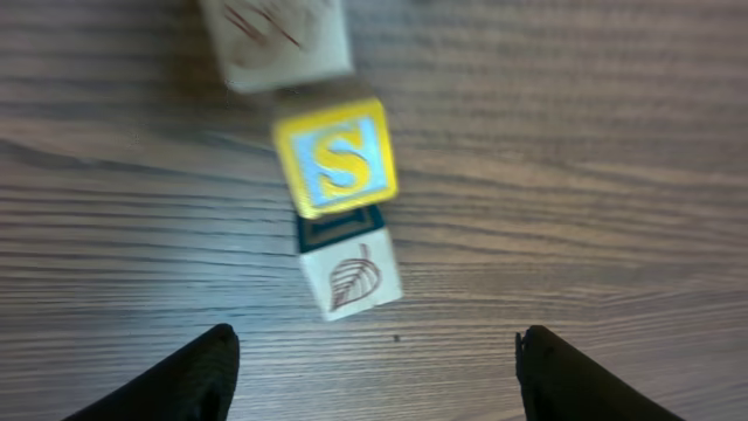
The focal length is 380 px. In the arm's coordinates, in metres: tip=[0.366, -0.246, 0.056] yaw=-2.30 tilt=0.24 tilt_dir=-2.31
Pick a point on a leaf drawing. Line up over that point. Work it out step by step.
Leaf drawing: pixel (354, 276)
Spot straight below the gripper: (347, 266)
Gap right in the image ≈ 0.003 m
Gap up in the image ≈ -0.004 m
Image right, in the arm's axes = (cos(yaw), sin(yaw)) = (cos(-2.30), sin(-2.30)) = (-0.666, -0.746)
Image up, in the arm's axes = (-sin(yaw), cos(yaw)) = (0.746, -0.666)
Move = gap right × image right + gap up × image up = 0.003 × (-0.666, -0.746) + (-0.004) × (0.746, -0.666) = (-0.005, 0.000) m
Goal = tip + move = (0.366, -0.246) + (-0.005, 0.000) = (0.361, -0.246) m
Length of the move = √((-0.005)² + 0.000²) = 0.005 m
Lined up before the move (within 0.02 m)? 0.005 < 0.02, so yes
